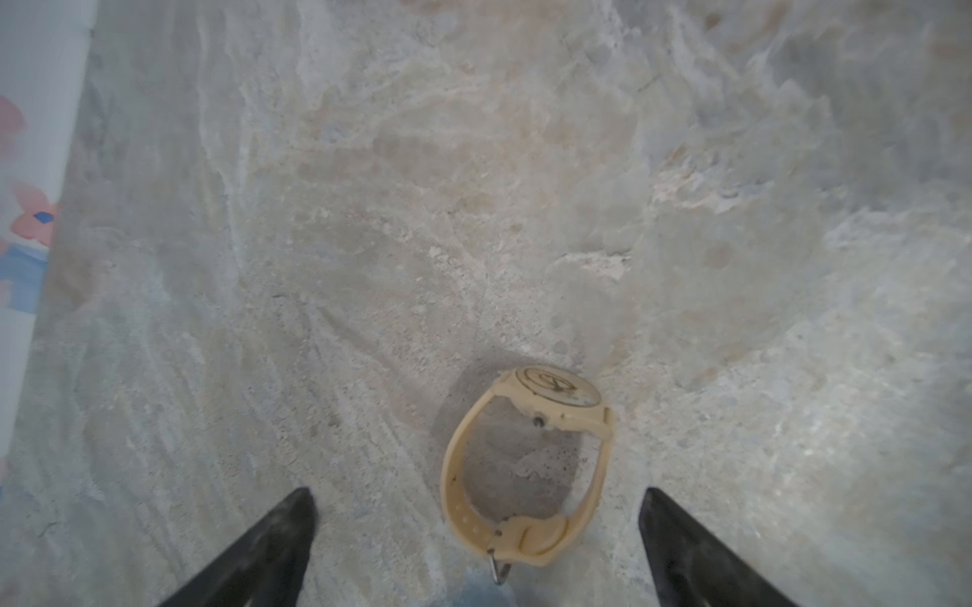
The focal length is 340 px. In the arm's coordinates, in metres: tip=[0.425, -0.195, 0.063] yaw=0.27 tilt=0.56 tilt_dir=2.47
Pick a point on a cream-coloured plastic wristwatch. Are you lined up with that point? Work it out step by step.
Cream-coloured plastic wristwatch: pixel (525, 542)
Going straight down, the gripper lands at: (517, 440)
Error right in the image ~ 0.006 m
Error up in the image ~ -0.030 m
Image right, in the arm's axes = (cos(yaw), sin(yaw)) = (cos(0.27), sin(0.27)) = (0.964, 0.267)
Image up, in the arm's axes = (-sin(yaw), cos(yaw)) = (-0.267, 0.964)
Move = error right * image right + error up * image up = 0.006 * (0.964, 0.267) + (-0.030) * (-0.267, 0.964) = (0.014, -0.027) m
Target = tip + move = (0.425, -0.195) + (0.014, -0.027) = (0.439, -0.222) m
Distance to move = sqrt(0.014**2 + (-0.027)**2) = 0.030 m
Lined up (within 0.02 m)? 0.030 >= 0.02, so no
